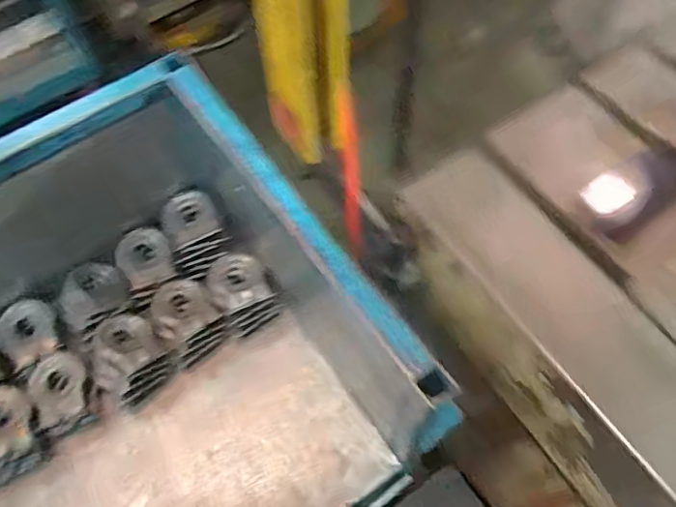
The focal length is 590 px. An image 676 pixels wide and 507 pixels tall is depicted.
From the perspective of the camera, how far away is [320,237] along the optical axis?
0.720m

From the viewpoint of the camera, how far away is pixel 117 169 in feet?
3.361

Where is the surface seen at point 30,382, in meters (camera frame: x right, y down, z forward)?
(-0.485, 0.204, 0.927)

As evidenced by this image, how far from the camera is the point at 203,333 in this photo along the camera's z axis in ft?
3.190

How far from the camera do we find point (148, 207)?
107.1 centimetres

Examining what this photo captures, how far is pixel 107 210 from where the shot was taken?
1.040 meters

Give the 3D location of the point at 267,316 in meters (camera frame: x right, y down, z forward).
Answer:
(-0.122, 0.110, 1.018)

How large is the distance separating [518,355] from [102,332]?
665mm

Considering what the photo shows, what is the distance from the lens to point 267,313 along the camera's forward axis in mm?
1013

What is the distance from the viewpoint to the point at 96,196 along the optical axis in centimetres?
103.2

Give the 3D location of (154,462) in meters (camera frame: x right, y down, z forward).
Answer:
(-0.293, 0.332, 0.936)

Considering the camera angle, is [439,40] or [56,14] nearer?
[56,14]

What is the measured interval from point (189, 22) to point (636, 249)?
1.718 metres

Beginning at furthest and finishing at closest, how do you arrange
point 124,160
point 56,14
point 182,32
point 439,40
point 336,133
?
point 439,40
point 182,32
point 56,14
point 124,160
point 336,133

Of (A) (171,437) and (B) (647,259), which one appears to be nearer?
(B) (647,259)

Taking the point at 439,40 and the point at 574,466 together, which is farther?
the point at 439,40

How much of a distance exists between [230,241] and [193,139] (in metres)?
0.187

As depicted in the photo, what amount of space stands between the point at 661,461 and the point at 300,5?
673mm

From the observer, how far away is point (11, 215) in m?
0.982

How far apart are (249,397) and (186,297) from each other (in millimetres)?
202

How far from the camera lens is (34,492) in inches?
34.61

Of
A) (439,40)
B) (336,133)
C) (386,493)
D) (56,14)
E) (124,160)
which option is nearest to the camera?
(336,133)

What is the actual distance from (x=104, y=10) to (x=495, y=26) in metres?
1.348
